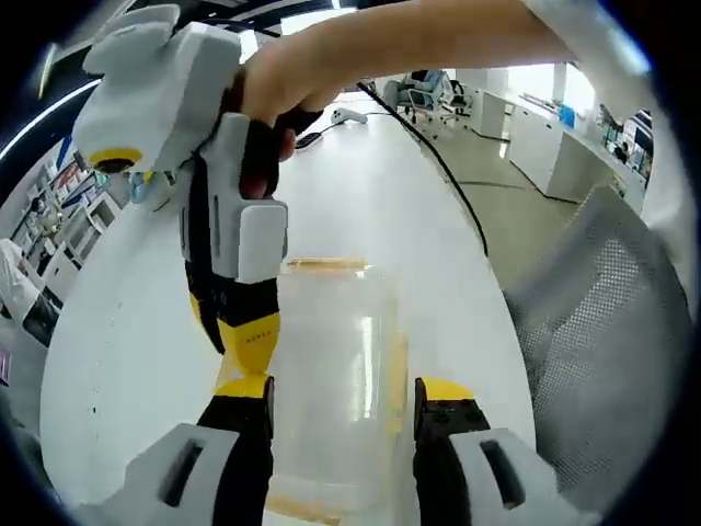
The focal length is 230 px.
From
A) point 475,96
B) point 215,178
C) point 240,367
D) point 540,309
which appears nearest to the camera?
point 215,178

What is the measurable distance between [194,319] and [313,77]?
287 mm

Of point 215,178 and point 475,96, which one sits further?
point 475,96

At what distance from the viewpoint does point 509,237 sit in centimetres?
131.0

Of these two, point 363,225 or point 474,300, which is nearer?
point 474,300

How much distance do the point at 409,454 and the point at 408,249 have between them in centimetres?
22.4

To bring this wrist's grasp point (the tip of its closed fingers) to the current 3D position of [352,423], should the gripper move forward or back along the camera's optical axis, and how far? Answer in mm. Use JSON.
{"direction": "forward", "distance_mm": 38}

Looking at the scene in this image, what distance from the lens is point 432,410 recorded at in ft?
0.258

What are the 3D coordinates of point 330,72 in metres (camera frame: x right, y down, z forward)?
(-0.008, -0.096, 0.081)

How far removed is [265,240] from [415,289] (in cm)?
18.9

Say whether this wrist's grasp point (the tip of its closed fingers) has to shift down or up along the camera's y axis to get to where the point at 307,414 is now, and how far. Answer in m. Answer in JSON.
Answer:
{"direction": "down", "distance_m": 0.073}

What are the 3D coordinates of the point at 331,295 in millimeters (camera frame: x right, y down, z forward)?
(-17, 26, 247)

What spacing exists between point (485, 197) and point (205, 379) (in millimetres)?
2040

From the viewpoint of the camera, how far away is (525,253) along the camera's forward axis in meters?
1.212

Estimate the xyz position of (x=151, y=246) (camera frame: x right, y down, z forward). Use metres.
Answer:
(-0.431, -0.056, 0.374)

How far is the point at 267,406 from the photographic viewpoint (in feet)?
0.270

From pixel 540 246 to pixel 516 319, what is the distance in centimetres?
159.7

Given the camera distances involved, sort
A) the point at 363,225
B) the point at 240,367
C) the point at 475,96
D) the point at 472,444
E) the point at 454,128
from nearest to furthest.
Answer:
the point at 472,444, the point at 240,367, the point at 363,225, the point at 475,96, the point at 454,128

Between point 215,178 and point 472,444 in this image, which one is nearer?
point 472,444

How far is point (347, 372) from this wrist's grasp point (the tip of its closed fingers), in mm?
79

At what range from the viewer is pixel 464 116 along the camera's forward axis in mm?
2974

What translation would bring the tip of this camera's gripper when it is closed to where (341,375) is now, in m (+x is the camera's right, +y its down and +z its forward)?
(-0.003, 0.042, 0.067)

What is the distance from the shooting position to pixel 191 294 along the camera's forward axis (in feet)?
0.420

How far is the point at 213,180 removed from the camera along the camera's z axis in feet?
0.253

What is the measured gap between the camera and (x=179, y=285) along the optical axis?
11.22 inches

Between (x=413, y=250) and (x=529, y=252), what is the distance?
1491 millimetres

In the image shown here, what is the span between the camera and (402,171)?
403 mm
